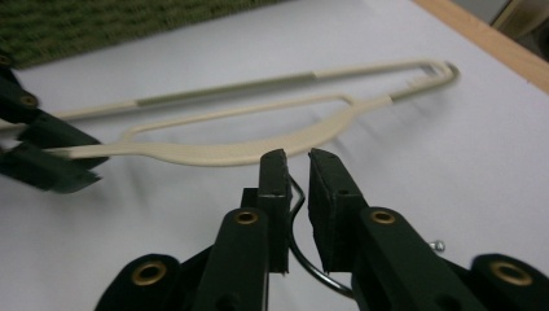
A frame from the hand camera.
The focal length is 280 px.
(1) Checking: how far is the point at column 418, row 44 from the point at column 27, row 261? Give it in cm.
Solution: Looks like 37.3 centimeters.
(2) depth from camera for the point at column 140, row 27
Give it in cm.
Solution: The point at column 140, row 27 sits about 26.0 centimeters away.
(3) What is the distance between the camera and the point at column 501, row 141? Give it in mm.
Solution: Around 235 millimeters.
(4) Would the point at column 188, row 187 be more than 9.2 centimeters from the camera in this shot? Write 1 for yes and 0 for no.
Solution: 1
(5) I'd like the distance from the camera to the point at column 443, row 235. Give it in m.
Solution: Roughly 0.187 meters from the viewpoint.
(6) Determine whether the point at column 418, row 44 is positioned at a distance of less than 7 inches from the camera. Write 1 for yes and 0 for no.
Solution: 0
